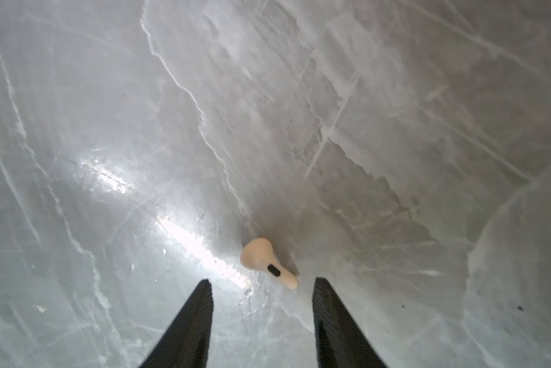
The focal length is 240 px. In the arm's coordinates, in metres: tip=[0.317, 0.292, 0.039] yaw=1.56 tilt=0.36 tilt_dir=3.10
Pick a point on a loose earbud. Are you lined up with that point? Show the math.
Loose earbud: at (266, 262)
Going straight down, the gripper lands at: (259, 262)
Offset right in the image ≈ 0.004 m
Offset up in the image ≈ 0.000 m
Image right, in the arm's axes = (cos(yaw), sin(yaw)) = (cos(1.56), sin(1.56)) = (0.011, 1.000)
Image up, in the arm's axes = (-sin(yaw), cos(yaw)) = (-1.000, 0.011)
Move = offset right * image right + offset up * image up = 0.004 * (0.011, 1.000) + 0.000 * (-1.000, 0.011) = (0.000, 0.004) m
Goal = tip + move = (0.317, 0.292) + (0.000, 0.004) = (0.317, 0.296) m
Distance to move = sqrt(0.000^2 + 0.004^2) = 0.004 m
Lined up (within 0.02 m)? 0.004 < 0.02, so yes
